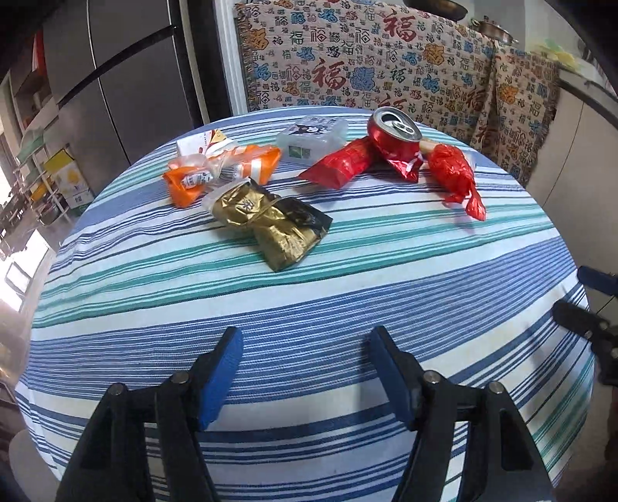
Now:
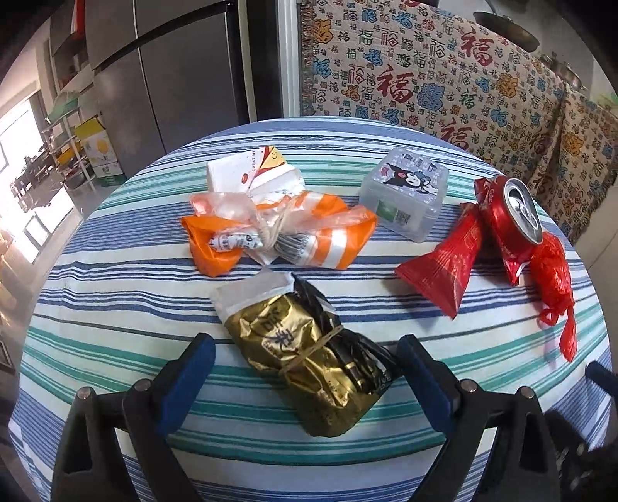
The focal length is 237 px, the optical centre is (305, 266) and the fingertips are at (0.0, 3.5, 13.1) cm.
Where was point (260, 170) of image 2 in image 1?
[210, 144]
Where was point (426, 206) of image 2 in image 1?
[320, 140]
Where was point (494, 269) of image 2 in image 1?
[392, 175]
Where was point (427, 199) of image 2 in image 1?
[320, 136]
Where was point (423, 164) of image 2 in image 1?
[324, 121]
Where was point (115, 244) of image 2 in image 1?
[113, 215]
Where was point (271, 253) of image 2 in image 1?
[220, 184]
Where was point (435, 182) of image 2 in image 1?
[331, 128]
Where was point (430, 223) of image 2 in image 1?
[324, 150]
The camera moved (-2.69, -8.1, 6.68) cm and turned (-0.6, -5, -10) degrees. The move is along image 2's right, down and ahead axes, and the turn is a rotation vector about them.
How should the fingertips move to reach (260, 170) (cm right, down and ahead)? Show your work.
Same point in image 1: (210, 144)
Lens distortion: too large to triangulate
Estimated depth ≈ 15.6 cm
Right of the camera ≈ -3.2 cm
Down from the camera ≈ -6.9 cm
From the fingertips = (right, down, depth) - fingertips = (-3.2, -6.9, 15.6) - (0.0, 3.5, 13.1) = (-3.2, -10.4, 2.5) cm
Would the fingertips close on that exact spot? no
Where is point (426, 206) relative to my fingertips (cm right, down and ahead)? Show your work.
Same point in image 1: (320, 140)
Lens distortion: too large to triangulate
Estimated depth ≈ 13.9 cm
Right of the camera ≈ 8.1 cm
Down from the camera ≈ -4.0 cm
From the fingertips = (right, down, depth) - fingertips = (8.1, -4.0, 13.9) - (0.0, 3.5, 13.1) = (8.1, -7.5, 0.8) cm
Would the fingertips close on that exact spot? no
